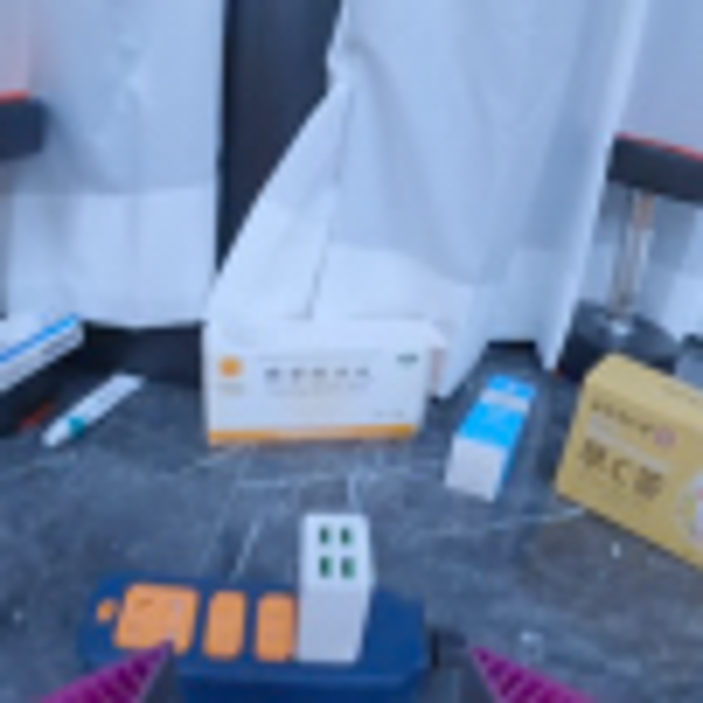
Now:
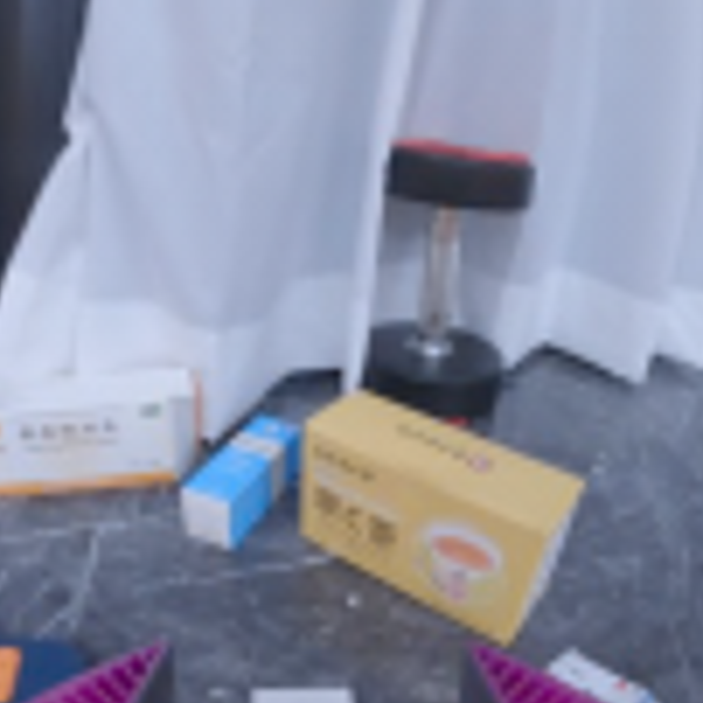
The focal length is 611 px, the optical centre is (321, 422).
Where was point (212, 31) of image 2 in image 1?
out of view
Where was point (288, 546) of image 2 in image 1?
[544, 499]
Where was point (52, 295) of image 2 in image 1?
[299, 235]
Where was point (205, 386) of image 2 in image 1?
[452, 341]
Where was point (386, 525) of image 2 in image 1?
[654, 476]
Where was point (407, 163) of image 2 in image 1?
[627, 152]
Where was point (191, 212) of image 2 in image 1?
[463, 167]
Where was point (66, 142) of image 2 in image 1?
[329, 80]
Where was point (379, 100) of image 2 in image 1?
[605, 91]
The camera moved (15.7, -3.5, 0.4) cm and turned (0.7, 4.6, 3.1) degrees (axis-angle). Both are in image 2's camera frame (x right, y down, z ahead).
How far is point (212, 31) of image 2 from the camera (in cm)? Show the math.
Match in image 1: out of view, so can't triangulate
Depth ≈ 35.4 cm
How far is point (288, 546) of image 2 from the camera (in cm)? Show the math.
Match in image 1: (544, 499)
Lens distortion: too large to triangulate
Depth ≈ 43.6 cm
